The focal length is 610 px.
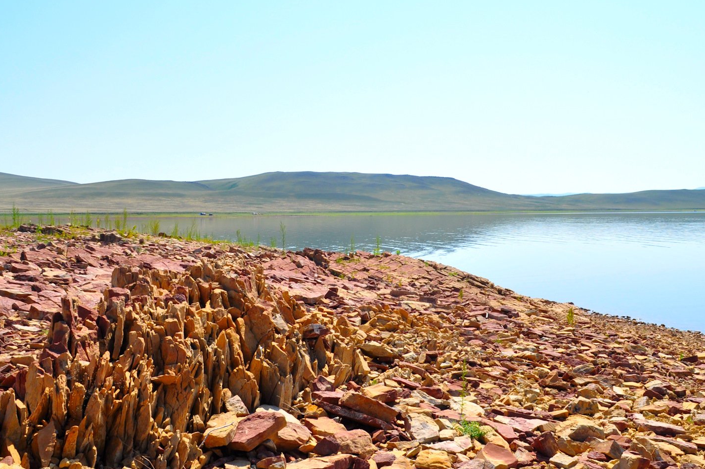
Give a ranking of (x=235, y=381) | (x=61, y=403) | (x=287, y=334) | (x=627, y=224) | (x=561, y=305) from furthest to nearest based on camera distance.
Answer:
(x=627, y=224), (x=561, y=305), (x=287, y=334), (x=235, y=381), (x=61, y=403)

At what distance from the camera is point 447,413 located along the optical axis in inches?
196

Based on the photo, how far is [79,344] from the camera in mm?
4431

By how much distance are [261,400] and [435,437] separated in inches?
53.9

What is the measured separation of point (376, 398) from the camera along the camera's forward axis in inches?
189

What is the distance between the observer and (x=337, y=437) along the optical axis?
4.10m

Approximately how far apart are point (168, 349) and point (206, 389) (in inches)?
15.5

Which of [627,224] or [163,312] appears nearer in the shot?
[163,312]

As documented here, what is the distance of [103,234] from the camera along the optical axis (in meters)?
13.3

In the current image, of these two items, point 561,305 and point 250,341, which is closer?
point 250,341

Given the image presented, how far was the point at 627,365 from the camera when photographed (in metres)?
7.18

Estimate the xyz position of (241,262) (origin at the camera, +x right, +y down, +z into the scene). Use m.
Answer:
(-2.04, 0.52, 11.30)

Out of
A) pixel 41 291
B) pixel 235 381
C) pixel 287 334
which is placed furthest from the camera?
pixel 41 291

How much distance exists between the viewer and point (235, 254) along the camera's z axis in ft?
42.6

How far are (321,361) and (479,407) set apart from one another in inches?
58.4

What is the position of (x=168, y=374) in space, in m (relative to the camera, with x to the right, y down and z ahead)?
(-1.23, 0.95, 4.16)

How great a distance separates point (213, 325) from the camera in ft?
16.6

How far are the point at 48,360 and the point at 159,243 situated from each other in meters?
10.5

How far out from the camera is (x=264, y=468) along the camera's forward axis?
12.3 ft

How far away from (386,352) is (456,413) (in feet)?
4.84

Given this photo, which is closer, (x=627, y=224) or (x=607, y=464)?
(x=607, y=464)

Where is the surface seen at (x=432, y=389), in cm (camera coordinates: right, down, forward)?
(74, 143, 550)

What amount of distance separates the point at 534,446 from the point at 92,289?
18.5 ft
